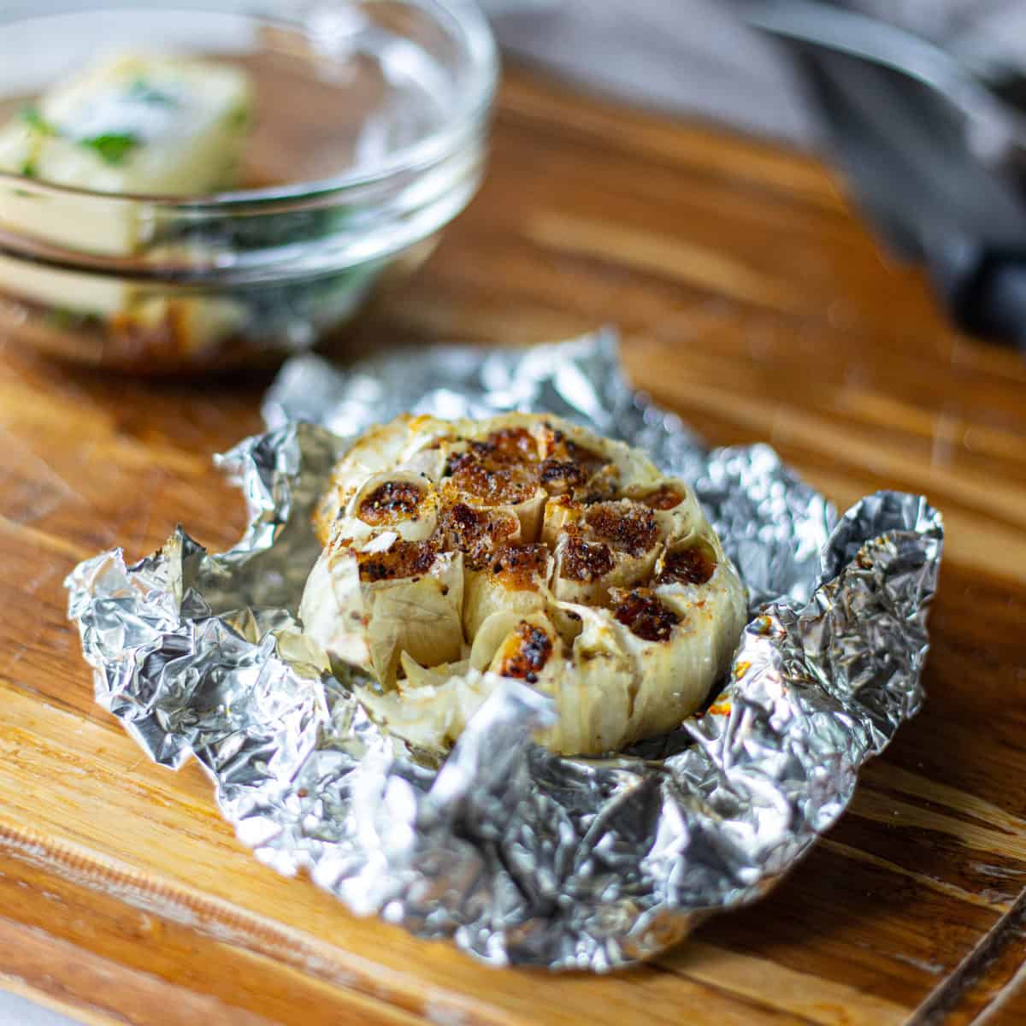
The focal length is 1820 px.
the crumpled foil near x=504, y=788, width
Reply in plain English.
It measures about 4.5 in.
Not the length, the width: how wide is the head of garlic near x=518, y=580? Reply in plain English.
The head of garlic near x=518, y=580: about 2.4 in.
Estimate how far from the lens the crumpled foil near x=504, y=788 is. Reply in plain English.
It's about 9.2 in away.
how far away is the crumpled foil near x=504, y=788 from the head of garlic near x=518, y=580
Reply in plain English.
That's roughly 1.3 in.
